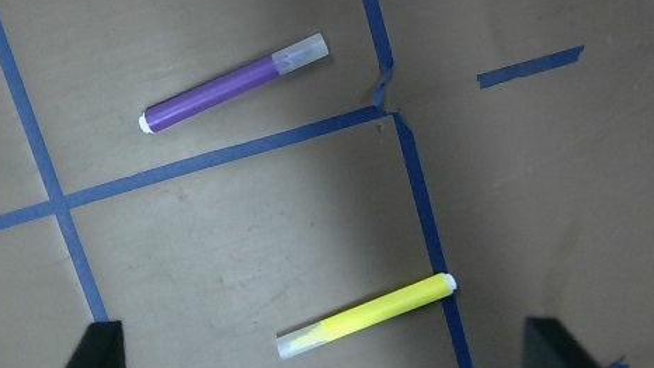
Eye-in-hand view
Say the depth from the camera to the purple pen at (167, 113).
about 42.4 centimetres
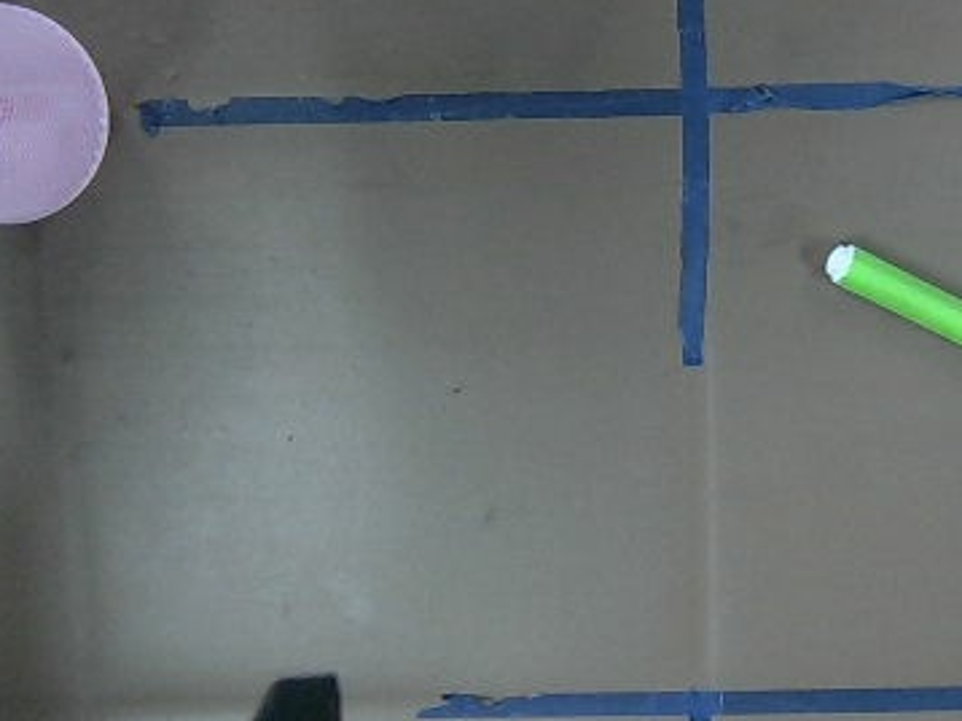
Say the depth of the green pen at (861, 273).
about 46.2 centimetres
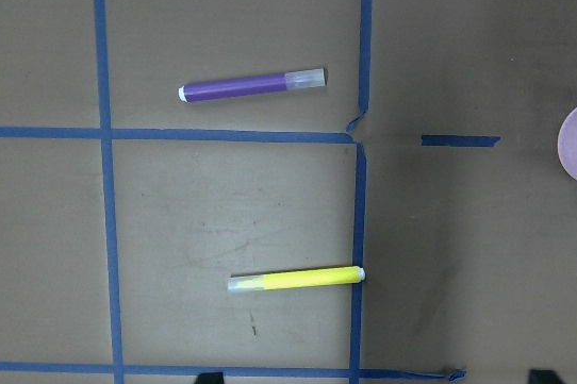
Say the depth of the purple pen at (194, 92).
about 44.6 centimetres
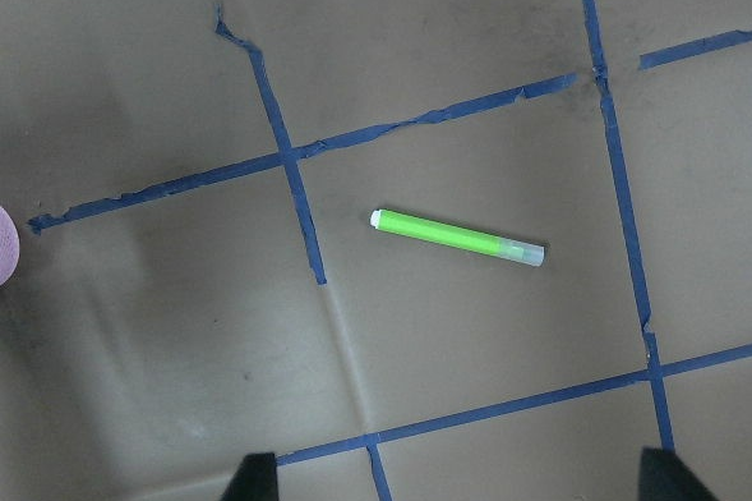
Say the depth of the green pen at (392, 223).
about 44.1 centimetres
